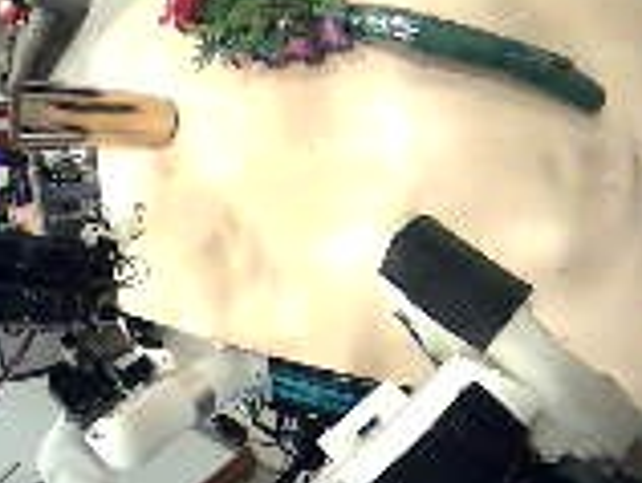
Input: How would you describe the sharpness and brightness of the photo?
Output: Blurry and overexposed
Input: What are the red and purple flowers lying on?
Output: The flowers are lying on a pale beige table.
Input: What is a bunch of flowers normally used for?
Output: It is normally used as a decoration or given as a gift.
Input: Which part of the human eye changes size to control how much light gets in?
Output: The pupil changes size to control how much light enters the eye.
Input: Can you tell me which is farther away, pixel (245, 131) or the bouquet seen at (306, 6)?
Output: pixel (245, 131)
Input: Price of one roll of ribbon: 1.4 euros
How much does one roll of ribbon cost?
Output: One roll of ribbon costs 1.4 euros.
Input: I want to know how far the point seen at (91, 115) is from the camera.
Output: around 35.7 centimeters
